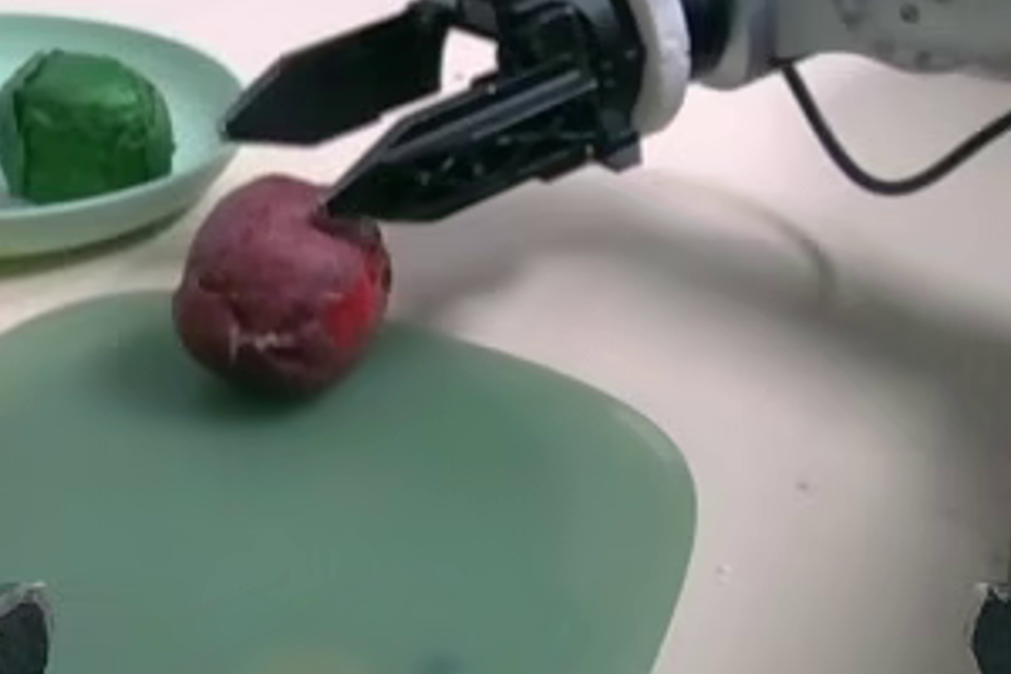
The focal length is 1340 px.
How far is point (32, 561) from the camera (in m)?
0.307
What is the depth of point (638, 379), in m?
0.388
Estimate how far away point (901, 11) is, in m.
0.384
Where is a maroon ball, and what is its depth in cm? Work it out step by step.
Location: (278, 304)
Edge pixels: (192, 242), (373, 333)
Size in the image = √((373 − 192)² + (333 − 242)²) = 203 px
Actual size ≈ 5.2 cm
Depth = focal length × actual size / size in the image = 1340 × 5.2 / 203 = 34.3 cm
